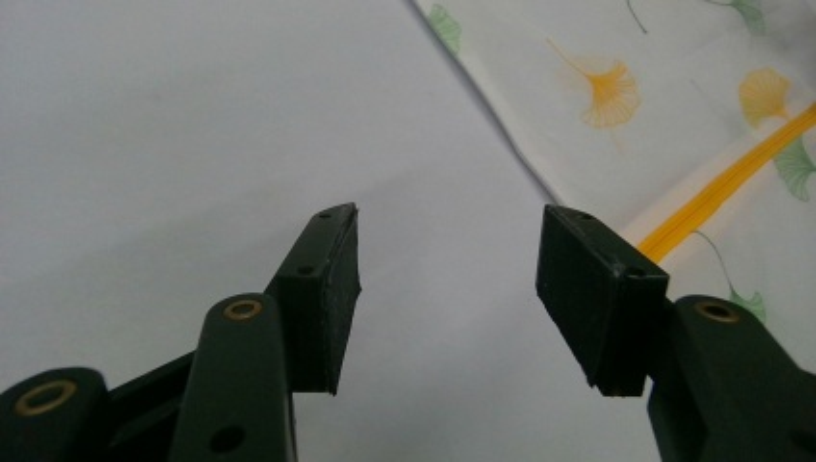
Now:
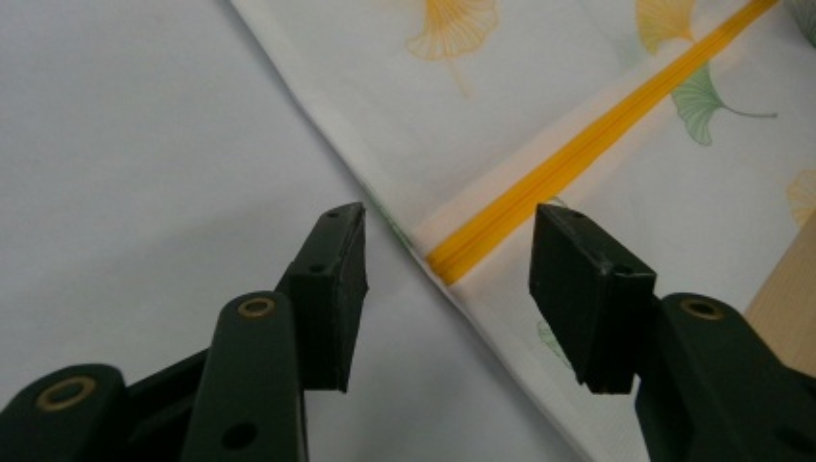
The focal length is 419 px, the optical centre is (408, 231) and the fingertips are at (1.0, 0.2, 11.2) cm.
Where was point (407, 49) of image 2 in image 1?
[581, 119]
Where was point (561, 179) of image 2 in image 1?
[697, 219]
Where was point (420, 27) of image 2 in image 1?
[589, 104]
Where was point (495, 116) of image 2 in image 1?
[643, 170]
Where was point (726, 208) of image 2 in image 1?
out of view
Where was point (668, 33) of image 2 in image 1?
[766, 112]
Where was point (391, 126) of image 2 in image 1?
[576, 172]
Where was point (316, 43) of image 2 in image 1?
[527, 113]
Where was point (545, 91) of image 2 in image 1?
[677, 153]
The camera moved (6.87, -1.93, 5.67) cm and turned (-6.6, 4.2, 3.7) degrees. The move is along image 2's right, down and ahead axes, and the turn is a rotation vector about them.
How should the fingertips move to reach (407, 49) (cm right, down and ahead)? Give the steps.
Match in image 1: (581, 119)
Lens distortion: small
Corrected for the turn = (581, 119) rotated by (6.6, -4.2, -3.7) degrees = (543, 59)
Disparity in x = 543 - 407 = 136 px
Pixels from centre = 543 - 408 = 135 px
Depth = (focal length * move right - pixels from centre * move ahead) / disparity = (419 * 6.87 - 135 * 5.67) / 136 = (2878.53 - 765.45) / 136 = 2113.08 / 136 = 15.5 cm
Right of the camera = (x - centre x) * depth / focal length = (407 - 408) * 15.5 / 419 = 0.0 cm
Down from the camera = (y - centre y) * depth / focal length = (49 - 231) * 15.5 / 419 = -6.7 cm
Offset = (right, down, depth) - fingertips = (0.0, -6.7, 15.5) - (1.0, 0.2, 11.2) = (-1.0, -6.9, 4.3) cm
If I closed now, would that point be between the fingertips? no
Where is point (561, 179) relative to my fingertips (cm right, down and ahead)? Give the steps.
Match in image 1: (697, 219)
Lens distortion: small
Corrected for the turn = (697, 219) rotated by (6.6, -4.2, -3.7) degrees = (654, 155)
Disparity in x = 654 - 561 = 93 px
Pixels from centre = 654 - 408 = 246 px
Depth = (focal length * move right - pixels from centre * move ahead) / disparity = (419 * 6.87 - 246 * 5.67) / 93 = (2878.53 - 1394.82) / 93 = 1483.71 / 93 = 16.0 cm
Right of the camera = (x - centre x) * depth / focal length = (561 - 408) * 16.0 / 419 = 5.8 cm
Down from the camera = (y - centre y) * depth / focal length = (179 - 231) * 16.0 / 419 = -2.0 cm
Offset = (right, down, depth) - fingertips = (5.8, -2.0, 16.0) - (1.0, 0.2, 11.2) = (4.8, -2.2, 4.8) cm
If I closed now, would that point be between the fingertips? no
